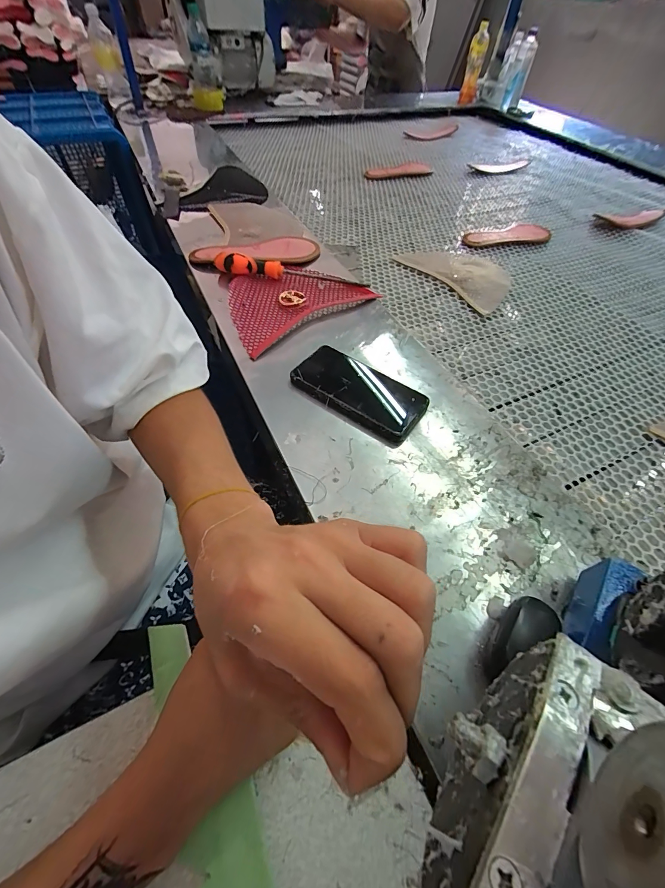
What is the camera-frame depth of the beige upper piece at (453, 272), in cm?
68.9
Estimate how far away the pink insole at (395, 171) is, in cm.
100.6
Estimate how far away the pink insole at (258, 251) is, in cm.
61.6
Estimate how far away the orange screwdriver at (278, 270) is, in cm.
58.7
